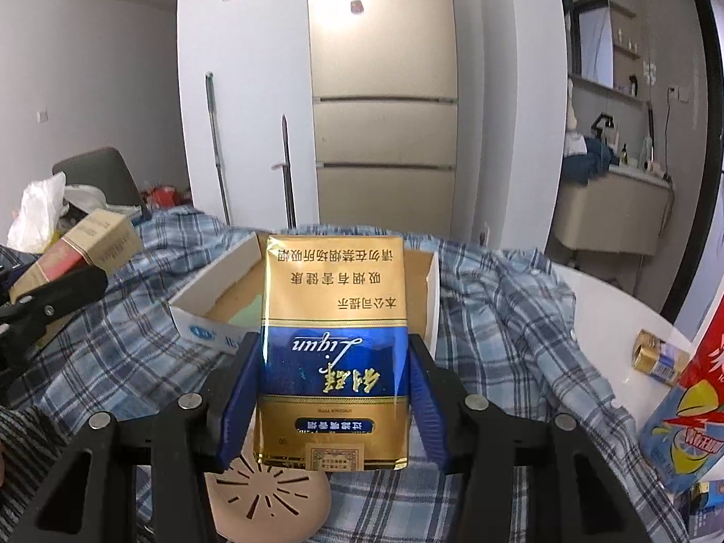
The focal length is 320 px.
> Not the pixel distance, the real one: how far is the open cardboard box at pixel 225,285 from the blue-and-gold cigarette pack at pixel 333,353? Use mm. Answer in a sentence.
Taking depth into account, the open cardboard box at pixel 225,285 and the blue-and-gold cigarette pack at pixel 333,353 are 293 mm apart.
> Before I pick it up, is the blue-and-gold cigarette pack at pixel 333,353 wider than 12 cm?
no
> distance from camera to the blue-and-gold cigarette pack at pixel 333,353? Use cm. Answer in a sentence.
The blue-and-gold cigarette pack at pixel 333,353 has a depth from the camera of 10.5 cm.
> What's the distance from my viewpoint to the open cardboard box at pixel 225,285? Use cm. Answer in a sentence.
From where the picture was taken, the open cardboard box at pixel 225,285 is about 37.0 cm away.
